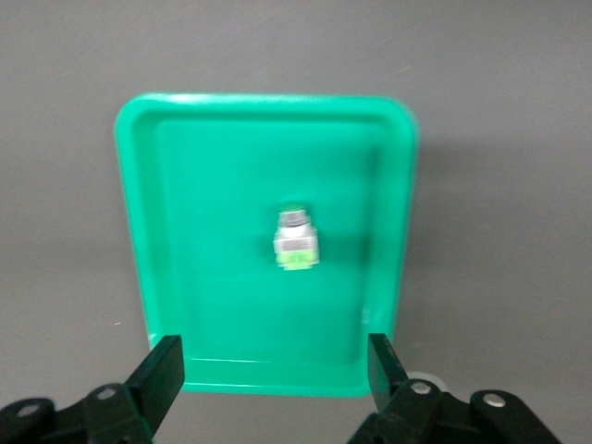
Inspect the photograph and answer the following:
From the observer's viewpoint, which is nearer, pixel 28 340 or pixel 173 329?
pixel 173 329

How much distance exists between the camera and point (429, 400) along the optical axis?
103 mm

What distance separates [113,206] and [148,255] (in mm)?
67

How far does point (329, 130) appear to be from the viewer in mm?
334

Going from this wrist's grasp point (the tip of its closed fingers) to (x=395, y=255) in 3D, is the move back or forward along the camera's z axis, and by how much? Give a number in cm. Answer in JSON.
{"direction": "forward", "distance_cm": 18.3}

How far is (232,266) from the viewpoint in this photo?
1.274 ft

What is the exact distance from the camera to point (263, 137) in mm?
338

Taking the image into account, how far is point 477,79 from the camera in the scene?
314 millimetres

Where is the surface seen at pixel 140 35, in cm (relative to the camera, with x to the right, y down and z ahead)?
(-13.8, -16.6, 31.0)

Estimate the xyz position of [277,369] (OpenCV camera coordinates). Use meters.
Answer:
(-0.026, 0.173, 0.431)

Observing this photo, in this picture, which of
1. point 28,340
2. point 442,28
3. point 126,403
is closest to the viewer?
point 126,403

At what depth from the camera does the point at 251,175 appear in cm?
35.1

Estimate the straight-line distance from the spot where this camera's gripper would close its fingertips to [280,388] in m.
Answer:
0.285

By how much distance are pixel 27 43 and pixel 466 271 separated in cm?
47.5

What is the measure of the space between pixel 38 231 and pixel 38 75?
0.161 meters

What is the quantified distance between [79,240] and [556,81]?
49.0 centimetres

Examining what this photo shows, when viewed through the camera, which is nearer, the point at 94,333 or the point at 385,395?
the point at 385,395

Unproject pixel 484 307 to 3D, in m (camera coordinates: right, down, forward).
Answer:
(0.208, 0.091, 0.399)

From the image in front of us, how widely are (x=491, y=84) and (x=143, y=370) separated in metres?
0.343

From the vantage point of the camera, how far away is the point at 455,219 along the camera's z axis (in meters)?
0.363

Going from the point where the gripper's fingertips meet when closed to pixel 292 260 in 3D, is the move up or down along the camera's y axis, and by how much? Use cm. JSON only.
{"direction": "up", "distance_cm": 2.9}

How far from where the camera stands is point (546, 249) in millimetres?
371

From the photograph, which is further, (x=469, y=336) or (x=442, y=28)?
(x=469, y=336)

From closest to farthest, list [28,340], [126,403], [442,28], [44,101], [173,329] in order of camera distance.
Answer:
[126,403] → [442,28] → [44,101] → [173,329] → [28,340]

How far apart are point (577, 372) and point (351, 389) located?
274 millimetres

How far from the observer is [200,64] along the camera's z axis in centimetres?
31.6

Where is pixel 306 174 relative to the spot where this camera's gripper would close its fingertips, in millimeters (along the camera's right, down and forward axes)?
(18, -112, 185)
